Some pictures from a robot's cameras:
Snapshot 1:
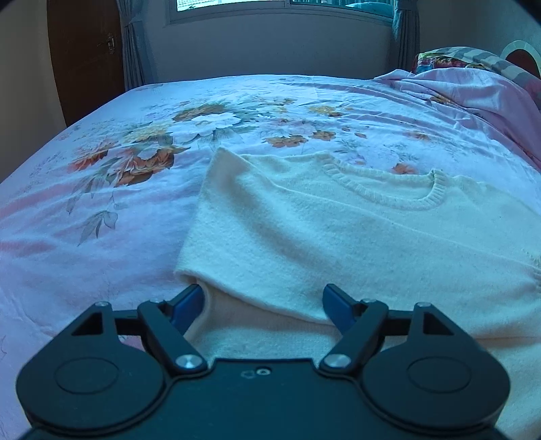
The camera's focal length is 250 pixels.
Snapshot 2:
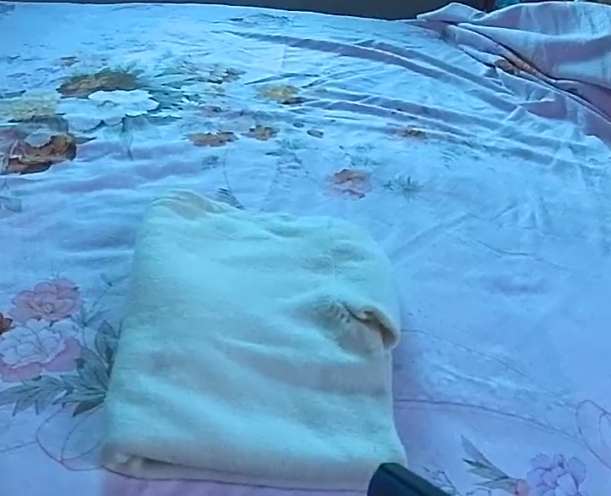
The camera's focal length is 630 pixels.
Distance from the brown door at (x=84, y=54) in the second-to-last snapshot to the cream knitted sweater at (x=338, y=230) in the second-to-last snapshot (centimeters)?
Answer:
approx 240.1 cm
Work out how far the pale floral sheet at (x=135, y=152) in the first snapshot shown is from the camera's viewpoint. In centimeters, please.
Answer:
Approximately 35.3 cm.
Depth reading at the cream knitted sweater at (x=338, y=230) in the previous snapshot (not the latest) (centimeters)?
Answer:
Its depth is about 19.8 cm.
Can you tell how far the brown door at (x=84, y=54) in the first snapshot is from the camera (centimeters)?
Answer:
The brown door at (x=84, y=54) in the first snapshot sits about 129.8 cm away.
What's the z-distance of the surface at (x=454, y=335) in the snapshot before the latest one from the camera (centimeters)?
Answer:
Close to 6.2 cm.
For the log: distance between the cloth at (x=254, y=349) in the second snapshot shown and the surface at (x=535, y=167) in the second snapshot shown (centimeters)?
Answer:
It's about 54.8 cm.
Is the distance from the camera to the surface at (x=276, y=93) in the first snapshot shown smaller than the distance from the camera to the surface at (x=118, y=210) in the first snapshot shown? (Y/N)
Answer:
N.
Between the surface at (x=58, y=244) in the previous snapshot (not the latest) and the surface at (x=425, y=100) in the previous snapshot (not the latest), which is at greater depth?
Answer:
I'd go with the surface at (x=425, y=100) in the previous snapshot (not the latest).
